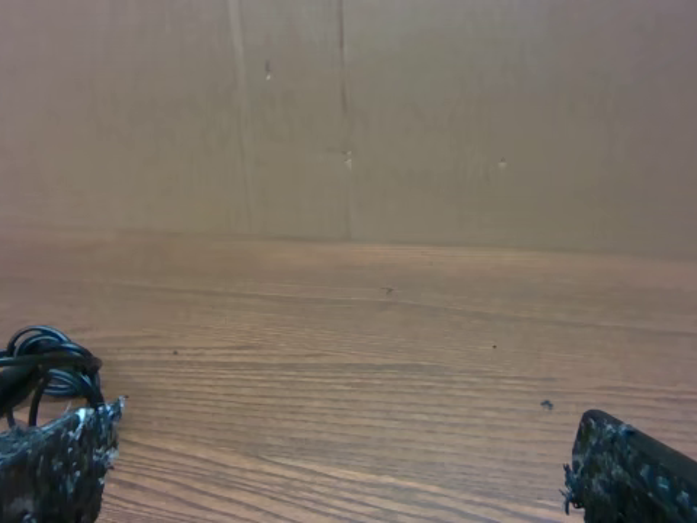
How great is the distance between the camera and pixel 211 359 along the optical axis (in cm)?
43.0

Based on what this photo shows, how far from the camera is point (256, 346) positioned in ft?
1.46

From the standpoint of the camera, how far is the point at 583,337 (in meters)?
0.43

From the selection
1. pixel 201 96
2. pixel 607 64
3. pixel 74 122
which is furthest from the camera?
pixel 74 122

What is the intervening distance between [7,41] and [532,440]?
0.84 m

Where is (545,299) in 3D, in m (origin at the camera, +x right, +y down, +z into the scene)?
(0.204, 0.040, 0.490)

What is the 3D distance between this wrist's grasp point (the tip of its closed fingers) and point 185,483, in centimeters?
26.5

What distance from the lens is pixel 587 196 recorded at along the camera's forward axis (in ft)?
1.84

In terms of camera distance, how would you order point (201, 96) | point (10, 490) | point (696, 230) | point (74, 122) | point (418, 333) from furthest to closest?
point (74, 122), point (201, 96), point (696, 230), point (418, 333), point (10, 490)

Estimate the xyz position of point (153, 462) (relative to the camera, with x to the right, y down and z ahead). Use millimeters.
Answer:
(-136, 140, 326)

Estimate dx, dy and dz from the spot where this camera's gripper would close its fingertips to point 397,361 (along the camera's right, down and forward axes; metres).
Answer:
(0.043, 0.053, 0.319)

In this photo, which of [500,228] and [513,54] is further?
[500,228]

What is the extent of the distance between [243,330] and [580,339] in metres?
0.32

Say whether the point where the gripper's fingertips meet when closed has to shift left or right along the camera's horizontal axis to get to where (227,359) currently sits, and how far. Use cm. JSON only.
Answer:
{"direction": "left", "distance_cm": 11.0}

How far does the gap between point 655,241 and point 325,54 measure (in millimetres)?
456

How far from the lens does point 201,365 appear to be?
0.42m

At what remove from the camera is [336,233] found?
2.170 feet

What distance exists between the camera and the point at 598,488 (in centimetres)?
8.7

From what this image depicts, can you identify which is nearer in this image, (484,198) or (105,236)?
(484,198)

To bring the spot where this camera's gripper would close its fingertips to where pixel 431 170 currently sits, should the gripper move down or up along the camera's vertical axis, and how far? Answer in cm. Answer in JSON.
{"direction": "up", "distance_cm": 14.9}

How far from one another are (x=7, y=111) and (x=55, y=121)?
88mm

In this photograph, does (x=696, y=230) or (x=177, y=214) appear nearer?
(x=696, y=230)

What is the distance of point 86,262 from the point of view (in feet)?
2.12

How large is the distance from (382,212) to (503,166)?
16.3 cm

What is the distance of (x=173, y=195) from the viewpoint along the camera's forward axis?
2.313 ft

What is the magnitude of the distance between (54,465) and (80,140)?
0.76 m

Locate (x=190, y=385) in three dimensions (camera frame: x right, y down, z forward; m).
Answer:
(-0.133, 0.105, 0.398)
